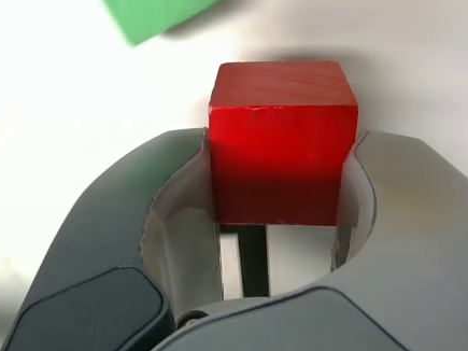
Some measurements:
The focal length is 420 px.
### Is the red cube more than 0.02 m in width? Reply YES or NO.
YES.

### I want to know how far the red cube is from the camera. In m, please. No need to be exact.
0.11 m or so.

